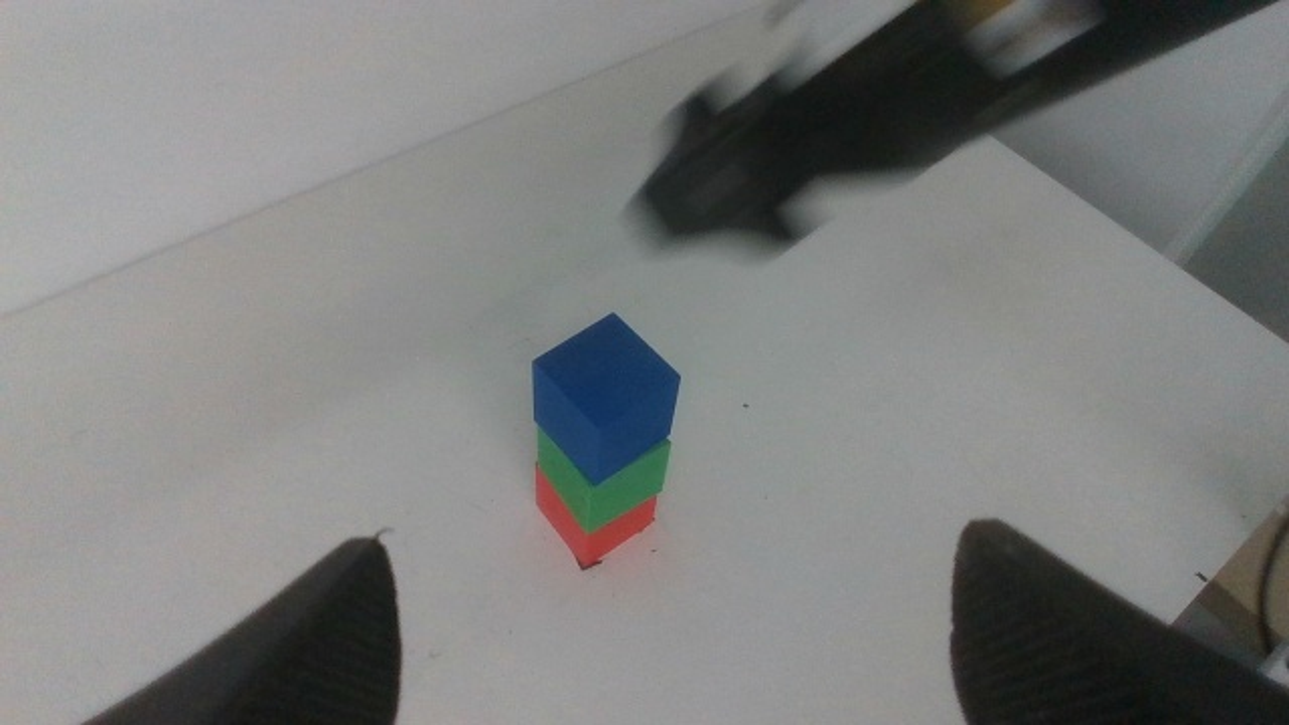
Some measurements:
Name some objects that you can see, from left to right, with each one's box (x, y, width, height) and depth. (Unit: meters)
blue cube: [532, 314, 149, 169], 0.419 m
green cube: [538, 427, 133, 107], 0.463 m

